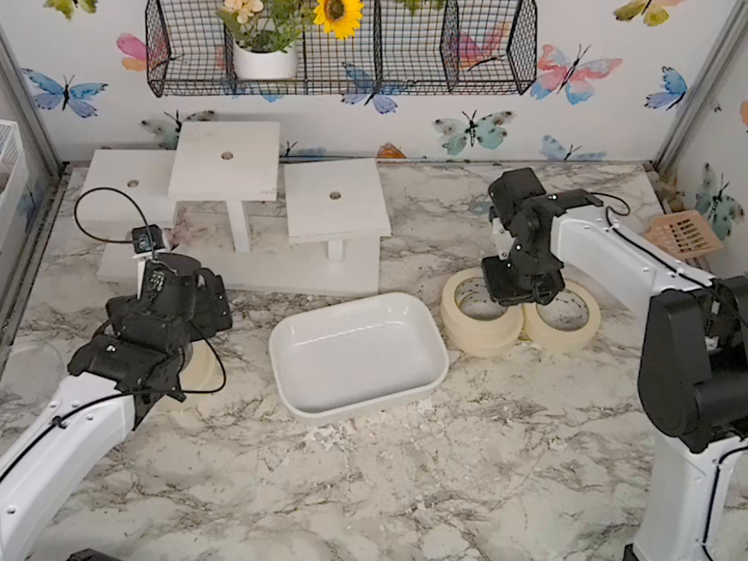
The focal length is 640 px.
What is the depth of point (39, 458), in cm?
48.5
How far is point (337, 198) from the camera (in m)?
0.97
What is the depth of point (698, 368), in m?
0.53
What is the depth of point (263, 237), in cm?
110.8
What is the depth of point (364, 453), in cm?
89.0
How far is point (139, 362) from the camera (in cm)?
58.9
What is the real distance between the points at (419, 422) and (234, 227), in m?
0.41
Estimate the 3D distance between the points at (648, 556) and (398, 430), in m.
0.34
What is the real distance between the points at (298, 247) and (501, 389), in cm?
39.1
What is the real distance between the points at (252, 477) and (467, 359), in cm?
35.9
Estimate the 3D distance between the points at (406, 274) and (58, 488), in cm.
69.2
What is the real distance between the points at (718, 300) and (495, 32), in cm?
58.3
